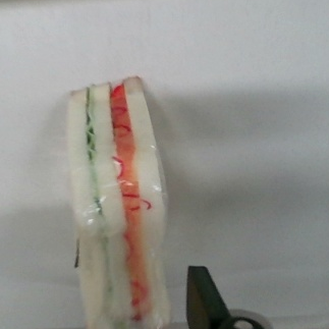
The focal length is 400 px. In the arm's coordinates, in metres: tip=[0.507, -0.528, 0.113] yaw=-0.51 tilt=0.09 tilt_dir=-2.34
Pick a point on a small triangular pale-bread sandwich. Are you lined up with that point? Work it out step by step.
Small triangular pale-bread sandwich: at (119, 216)
Going straight down, the gripper lands at: (92, 246)
Offset right in the picture: about 0.012 m
Offset up in the picture: about 0.015 m
Picture right, in the arm's axes = (cos(yaw), sin(yaw)) = (cos(-0.51), sin(-0.51)) = (0.873, -0.488)
Picture up, in the arm's axes = (-sin(yaw), cos(yaw)) = (0.488, 0.873)
Move = offset right * picture right + offset up * picture up = 0.012 * (0.873, -0.488) + 0.015 * (0.488, 0.873) = (0.018, 0.007) m
Target = tip + move = (0.507, -0.528) + (0.018, 0.007) = (0.525, -0.521) m
Distance to move = sqrt(0.018^2 + 0.007^2) = 0.019 m
Lined up (within 0.02 m)? 0.019 < 0.02, so yes
